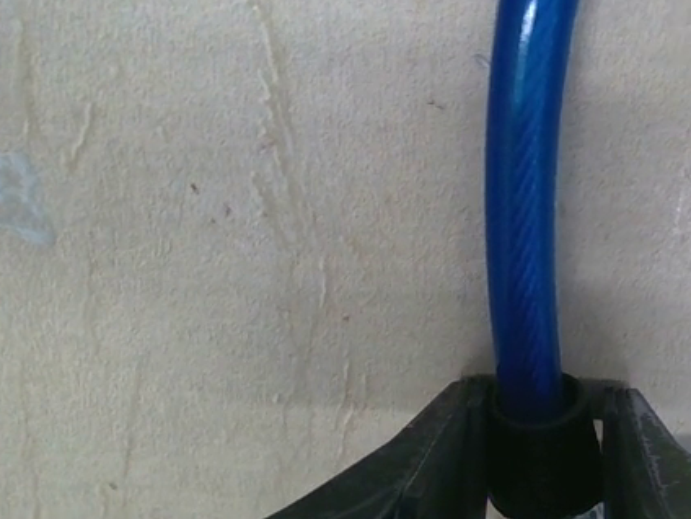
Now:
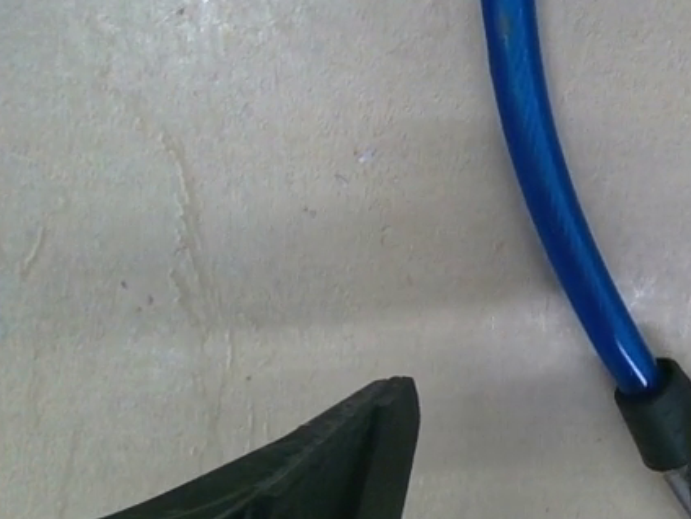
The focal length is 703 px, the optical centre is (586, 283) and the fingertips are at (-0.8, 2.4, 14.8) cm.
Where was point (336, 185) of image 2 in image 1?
[476, 69]
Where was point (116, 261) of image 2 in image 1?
[184, 158]
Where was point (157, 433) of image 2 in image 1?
[236, 373]
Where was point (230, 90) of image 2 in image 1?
out of view
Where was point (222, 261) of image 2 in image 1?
[318, 167]
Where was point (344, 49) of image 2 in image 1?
out of view
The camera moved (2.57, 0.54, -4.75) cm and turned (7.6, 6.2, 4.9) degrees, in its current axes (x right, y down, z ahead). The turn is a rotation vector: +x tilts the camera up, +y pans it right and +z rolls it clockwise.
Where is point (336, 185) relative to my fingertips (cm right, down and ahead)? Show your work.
Same point in image 1: (476, 69)
Lens distortion: small
Corrected for the turn = (476, 69) rotated by (-7.6, -6.2, -4.9) degrees = (387, 177)
Shift in x = 387 − 336 = 51 px
Pixels from centre = 387 − 586 = -199 px
Depth = (focal length × move right − pixels from centre × move ahead) / shift = (703 × 2.57 − (-199) × (-4.75)) / 51 = (1806.71 − 945.25) / 51 = 861.46 / 51 = 16.9 cm
Right of the camera = (x − centre x) × depth / focal length = (336 − 586) × 16.9 / 703 = -6.0 cm
Down from the camera = (y − centre y) × depth / focal length = (185 − 283) × 16.9 / 703 = -2.4 cm
Offset = (right, down, depth) − fingertips = (-6.0, -2.4, 16.9) − (-0.8, 2.4, 14.8) = (-5.2, -4.8, 2.1) cm
If I closed now, would that point be between the fingertips? no
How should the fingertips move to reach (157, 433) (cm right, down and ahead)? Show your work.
Same point in image 1: (236, 373)
Lens distortion: small
Corrected for the turn = (236, 373) rotated by (-7.6, -6.2, -4.9) degrees = (137, 515)
Shift in y = 515 − 433 = 82 px
Pixels from centre = 515 − 283 = 232 px
Depth = (focal length × move down − pixels from centre × move ahead) / shift = (703 × 0.54 − 232 × (-4.75)) / 82 = (379.62 − (-1102)) / 82 = 1481.62 / 82 = 18.1 cm
Right of the camera = (x − centre x) × depth / focal length = (157 − 586) × 18.1 / 703 = -11.0 cm
Down from the camera = (y − centre y) × depth / focal length = (433 − 283) × 18.1 / 703 = 3.9 cm
Offset = (right, down, depth) − fingertips = (-11.0, 3.9, 18.1) − (-0.8, 2.4, 14.8) = (-10.2, 1.5, 3.3) cm
If I closed now, would that point be between the fingertips? no
